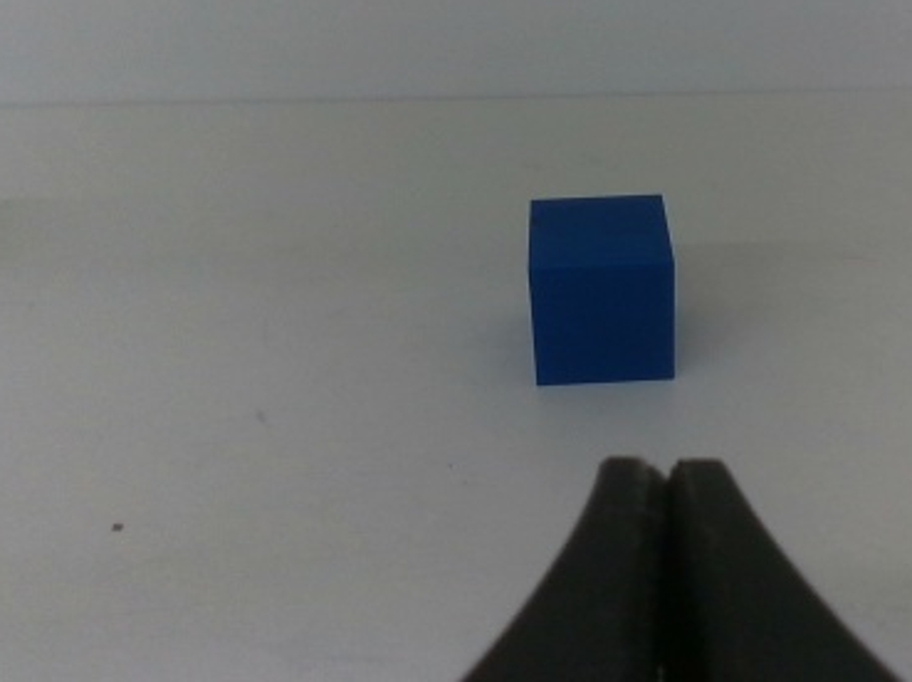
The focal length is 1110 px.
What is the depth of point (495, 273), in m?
0.48
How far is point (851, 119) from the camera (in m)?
0.61
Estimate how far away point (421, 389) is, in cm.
40.7
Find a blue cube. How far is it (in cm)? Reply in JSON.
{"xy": [601, 290], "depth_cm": 38.3}
